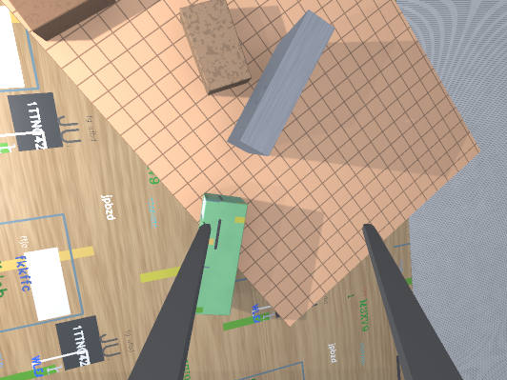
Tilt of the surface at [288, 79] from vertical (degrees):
90 deg
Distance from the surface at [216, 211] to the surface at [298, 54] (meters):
0.18 metres
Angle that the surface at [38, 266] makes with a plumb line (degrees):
90 deg
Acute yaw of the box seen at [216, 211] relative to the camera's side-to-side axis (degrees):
81 deg
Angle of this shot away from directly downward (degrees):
14 deg
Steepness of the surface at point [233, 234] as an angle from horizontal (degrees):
0 deg
